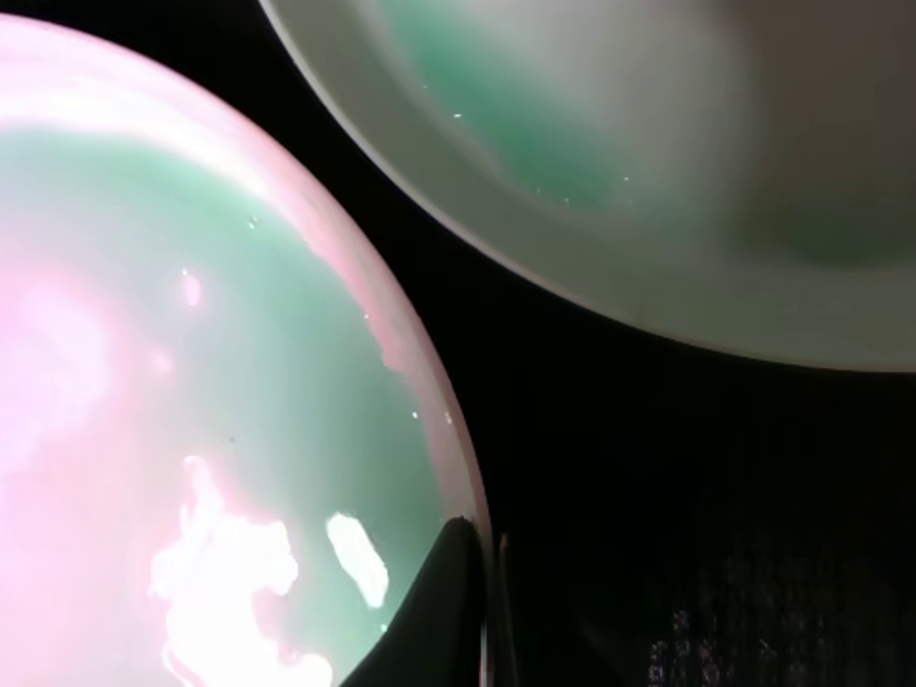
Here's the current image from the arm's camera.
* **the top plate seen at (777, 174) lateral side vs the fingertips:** right
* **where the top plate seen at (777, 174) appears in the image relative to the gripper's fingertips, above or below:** above
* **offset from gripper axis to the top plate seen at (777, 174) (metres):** 0.04 to the right, 0.06 up
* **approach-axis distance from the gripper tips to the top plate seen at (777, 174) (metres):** 0.02
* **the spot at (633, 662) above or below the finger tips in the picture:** below
